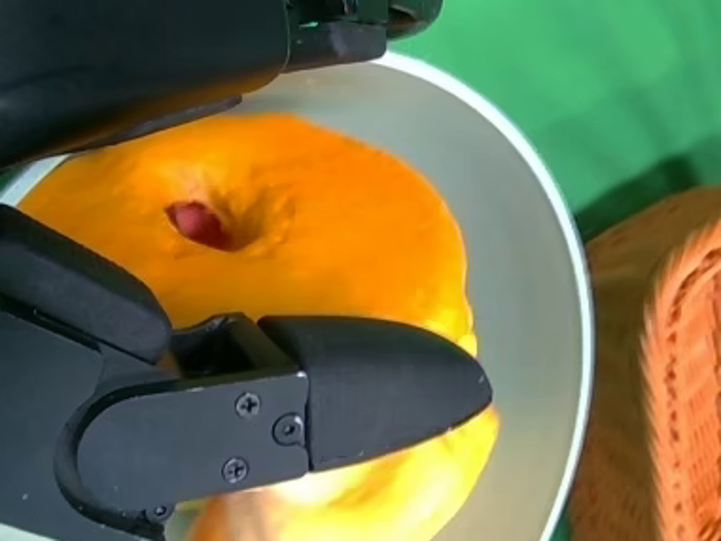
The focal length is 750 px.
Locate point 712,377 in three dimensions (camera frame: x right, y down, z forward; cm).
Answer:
(20.5, 6.3, 44.7)

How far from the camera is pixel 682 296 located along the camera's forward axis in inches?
11.22

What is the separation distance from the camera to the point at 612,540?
362 mm

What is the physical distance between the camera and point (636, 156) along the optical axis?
0.37m

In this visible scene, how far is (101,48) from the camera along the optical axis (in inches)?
3.07

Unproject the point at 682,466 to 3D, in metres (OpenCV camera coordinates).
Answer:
(0.131, 0.080, 0.312)

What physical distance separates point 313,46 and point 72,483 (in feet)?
0.28

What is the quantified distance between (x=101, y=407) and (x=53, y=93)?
0.05 meters

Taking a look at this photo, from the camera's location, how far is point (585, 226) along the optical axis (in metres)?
0.36

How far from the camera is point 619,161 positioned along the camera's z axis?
367mm

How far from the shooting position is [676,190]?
395mm

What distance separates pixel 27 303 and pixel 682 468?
0.28 m

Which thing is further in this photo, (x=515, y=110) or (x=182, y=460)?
(x=515, y=110)

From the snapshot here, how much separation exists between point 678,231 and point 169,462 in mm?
241

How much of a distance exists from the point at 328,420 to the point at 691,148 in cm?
33.1

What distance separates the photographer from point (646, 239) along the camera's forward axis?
1.035ft

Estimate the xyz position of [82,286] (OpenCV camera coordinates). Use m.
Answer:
(-0.041, 0.002, 0.108)

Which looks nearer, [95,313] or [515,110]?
[95,313]

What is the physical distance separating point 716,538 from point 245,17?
467 mm

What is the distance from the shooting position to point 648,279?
0.29 meters
